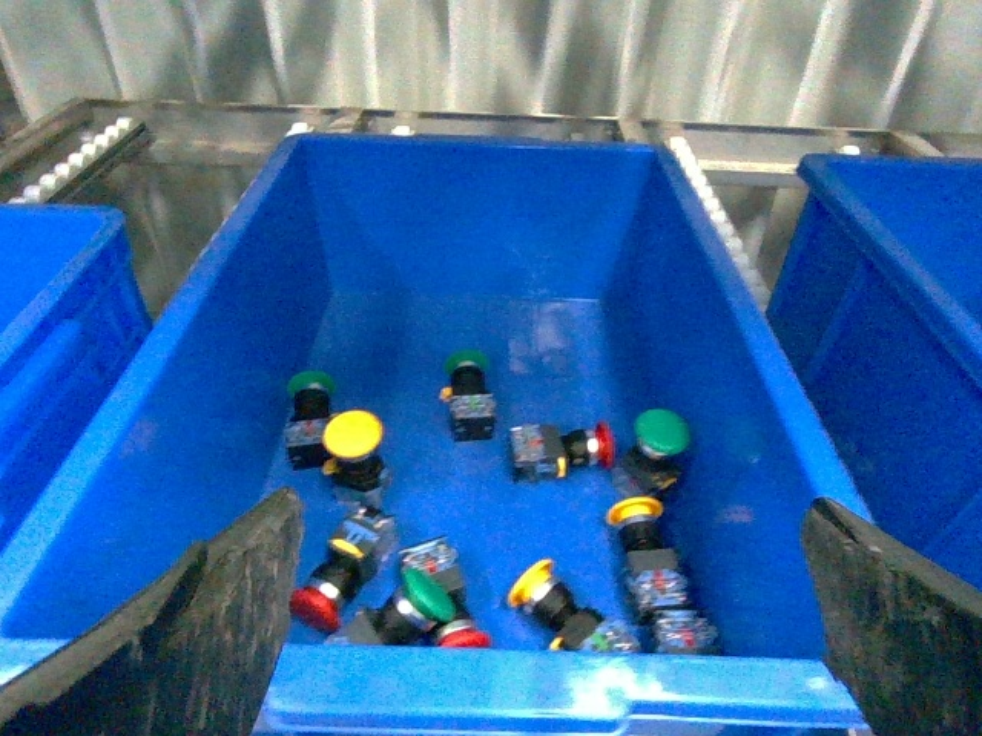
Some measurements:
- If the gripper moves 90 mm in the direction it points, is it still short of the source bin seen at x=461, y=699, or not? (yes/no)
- No
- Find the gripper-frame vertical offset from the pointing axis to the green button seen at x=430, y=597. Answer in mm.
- The TCP, moving up or down in gripper coordinates to center on the green button seen at x=430, y=597, needs to go 207 mm down.
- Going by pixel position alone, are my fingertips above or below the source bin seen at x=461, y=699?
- The fingertips appear above the source bin seen at x=461, y=699 in the camera image.
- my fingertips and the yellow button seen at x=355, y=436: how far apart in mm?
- I'd put it at 342 mm.
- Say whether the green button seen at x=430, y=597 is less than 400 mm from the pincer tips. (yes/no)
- Yes
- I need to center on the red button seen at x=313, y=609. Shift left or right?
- I'd say left.
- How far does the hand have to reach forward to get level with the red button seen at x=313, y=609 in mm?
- Roughly 159 mm ahead of the tips.
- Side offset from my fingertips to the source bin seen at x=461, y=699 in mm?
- Something like 18 mm left.
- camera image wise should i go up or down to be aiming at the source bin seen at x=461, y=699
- The answer is down.
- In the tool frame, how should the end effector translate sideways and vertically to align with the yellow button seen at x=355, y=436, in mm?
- It's 103 mm left and 179 mm down in the gripper's frame.
